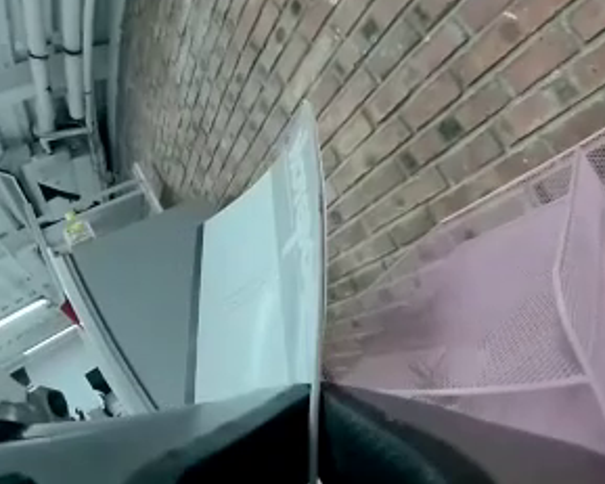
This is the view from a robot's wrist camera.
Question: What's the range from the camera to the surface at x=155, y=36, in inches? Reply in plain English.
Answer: Around 40.2 inches.

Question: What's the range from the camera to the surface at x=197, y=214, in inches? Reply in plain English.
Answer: Around 40.9 inches.

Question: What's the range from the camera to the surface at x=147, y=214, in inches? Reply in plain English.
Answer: Around 63.2 inches.

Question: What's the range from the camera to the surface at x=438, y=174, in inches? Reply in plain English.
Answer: Around 20.8 inches.

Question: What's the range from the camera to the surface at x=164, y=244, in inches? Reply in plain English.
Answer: Around 37.3 inches.

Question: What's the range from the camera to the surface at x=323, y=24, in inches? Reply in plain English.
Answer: Around 21.6 inches.

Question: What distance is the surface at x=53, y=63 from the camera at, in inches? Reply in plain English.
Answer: 47.7 inches, roughly.

